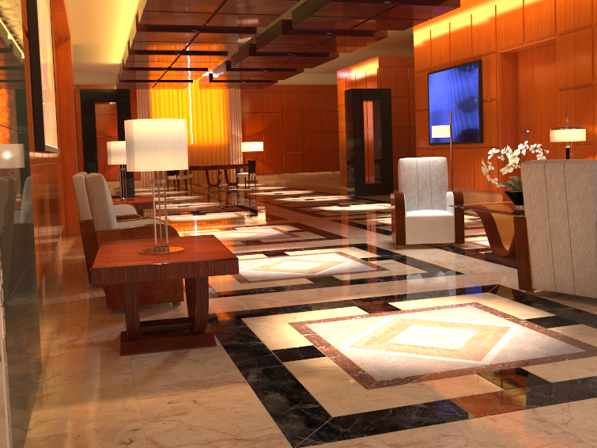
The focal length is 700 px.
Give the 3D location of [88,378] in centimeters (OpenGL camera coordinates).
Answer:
(-102, -75, -349)

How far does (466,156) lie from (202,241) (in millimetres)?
9310

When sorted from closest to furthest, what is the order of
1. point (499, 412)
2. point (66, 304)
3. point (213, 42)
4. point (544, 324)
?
point (499, 412)
point (544, 324)
point (66, 304)
point (213, 42)

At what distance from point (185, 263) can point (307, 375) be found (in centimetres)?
82

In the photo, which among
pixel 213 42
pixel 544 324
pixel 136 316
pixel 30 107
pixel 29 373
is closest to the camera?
pixel 29 373

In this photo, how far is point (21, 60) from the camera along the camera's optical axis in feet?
11.1

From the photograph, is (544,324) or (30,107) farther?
(30,107)

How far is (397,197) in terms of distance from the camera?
745 centimetres

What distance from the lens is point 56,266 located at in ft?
23.6

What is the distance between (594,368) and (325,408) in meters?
1.34

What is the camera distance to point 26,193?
3287 millimetres

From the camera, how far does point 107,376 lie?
3.51 meters

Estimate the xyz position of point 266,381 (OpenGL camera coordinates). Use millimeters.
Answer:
(-147, -737, -3322)

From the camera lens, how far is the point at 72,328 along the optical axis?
454 centimetres

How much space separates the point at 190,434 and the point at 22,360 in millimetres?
715

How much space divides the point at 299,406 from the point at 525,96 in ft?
32.1

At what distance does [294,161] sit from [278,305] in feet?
75.4

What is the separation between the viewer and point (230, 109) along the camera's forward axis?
26.7 meters

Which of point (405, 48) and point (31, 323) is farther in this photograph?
point (405, 48)

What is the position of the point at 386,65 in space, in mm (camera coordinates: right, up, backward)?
(2312, 4176, -18230)

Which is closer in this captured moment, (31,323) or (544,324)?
(31,323)

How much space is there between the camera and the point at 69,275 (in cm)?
662

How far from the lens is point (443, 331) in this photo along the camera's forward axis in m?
4.09
